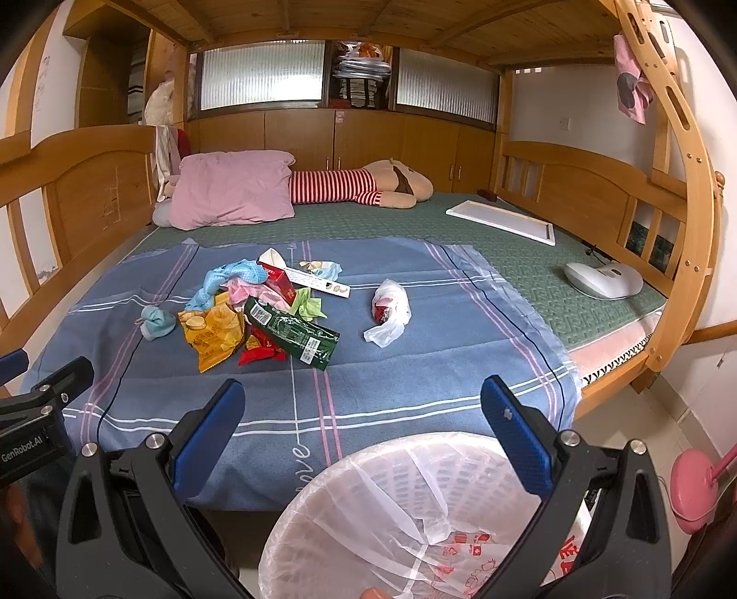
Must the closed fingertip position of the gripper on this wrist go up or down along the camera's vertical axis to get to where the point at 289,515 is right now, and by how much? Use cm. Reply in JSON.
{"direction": "down", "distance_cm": 14.5}

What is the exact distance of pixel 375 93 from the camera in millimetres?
1399

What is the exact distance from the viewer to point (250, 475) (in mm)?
255

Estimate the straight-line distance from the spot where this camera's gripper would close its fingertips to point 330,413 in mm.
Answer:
218

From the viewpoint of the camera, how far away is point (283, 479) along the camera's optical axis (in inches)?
10.24

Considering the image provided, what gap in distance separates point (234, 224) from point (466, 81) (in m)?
1.63

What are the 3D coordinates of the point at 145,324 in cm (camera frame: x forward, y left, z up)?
(37.1, 37.0, -4.2)

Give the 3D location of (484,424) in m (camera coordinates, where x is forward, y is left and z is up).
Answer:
(0.320, -0.155, -0.162)

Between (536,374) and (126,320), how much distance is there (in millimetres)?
750

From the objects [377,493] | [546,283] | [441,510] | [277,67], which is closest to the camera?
[377,493]

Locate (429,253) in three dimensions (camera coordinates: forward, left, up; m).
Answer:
(0.739, -0.172, 0.124)

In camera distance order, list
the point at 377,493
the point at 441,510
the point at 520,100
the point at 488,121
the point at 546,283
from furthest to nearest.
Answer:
the point at 488,121 > the point at 520,100 > the point at 546,283 > the point at 441,510 > the point at 377,493

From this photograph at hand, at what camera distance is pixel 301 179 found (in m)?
1.14

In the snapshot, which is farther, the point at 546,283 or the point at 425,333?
the point at 546,283

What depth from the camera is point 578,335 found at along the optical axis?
1.512ft

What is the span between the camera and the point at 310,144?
1356 mm

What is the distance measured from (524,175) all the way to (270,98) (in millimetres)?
1533

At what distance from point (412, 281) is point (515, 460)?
1.781 ft

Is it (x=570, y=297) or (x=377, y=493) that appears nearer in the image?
(x=377, y=493)

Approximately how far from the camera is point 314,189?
3.759ft

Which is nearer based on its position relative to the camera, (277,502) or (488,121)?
(277,502)

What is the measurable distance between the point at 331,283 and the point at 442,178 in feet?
4.70

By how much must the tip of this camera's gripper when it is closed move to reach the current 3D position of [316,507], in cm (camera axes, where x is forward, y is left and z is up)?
(7.0, 4.4, -14.8)

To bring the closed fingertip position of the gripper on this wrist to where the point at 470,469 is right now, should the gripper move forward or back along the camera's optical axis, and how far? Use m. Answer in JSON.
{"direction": "forward", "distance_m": 0.110}

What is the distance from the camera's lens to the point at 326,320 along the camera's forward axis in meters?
0.48

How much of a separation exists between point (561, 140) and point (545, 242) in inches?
28.43

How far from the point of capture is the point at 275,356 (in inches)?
15.19
